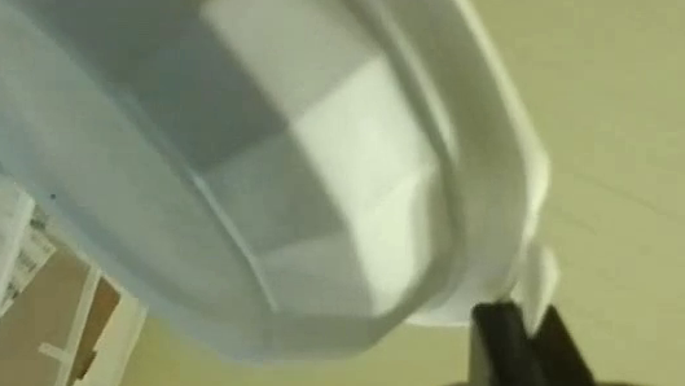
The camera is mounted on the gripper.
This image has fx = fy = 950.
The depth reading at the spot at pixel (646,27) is 45.4 in.
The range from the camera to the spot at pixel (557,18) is 45.7 in.
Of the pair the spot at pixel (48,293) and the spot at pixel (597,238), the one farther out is the spot at pixel (597,238).
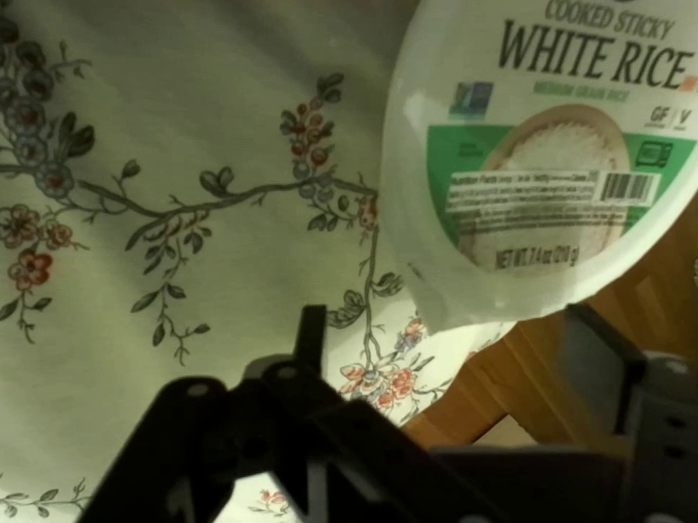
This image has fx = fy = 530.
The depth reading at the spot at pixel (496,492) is 3.4 in.
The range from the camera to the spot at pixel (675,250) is 60.4 in.
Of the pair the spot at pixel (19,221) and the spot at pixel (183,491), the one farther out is the spot at pixel (19,221).
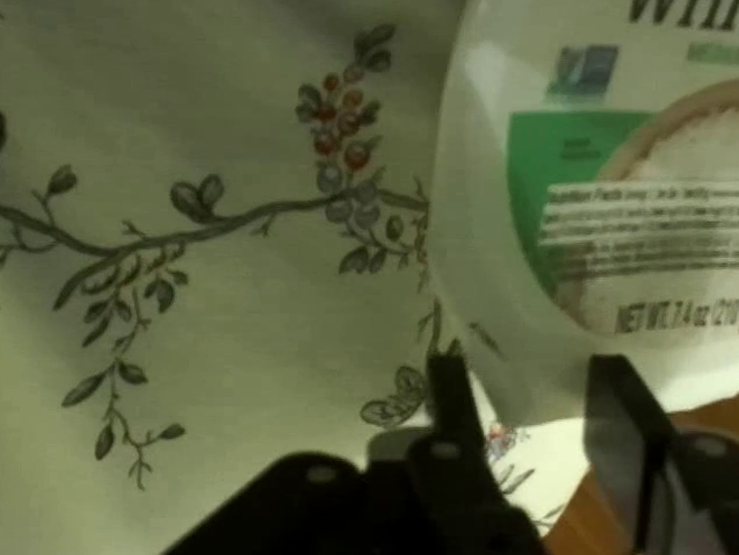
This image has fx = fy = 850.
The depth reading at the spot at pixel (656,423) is 5.4 in.
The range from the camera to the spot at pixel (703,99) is 6.0 in.
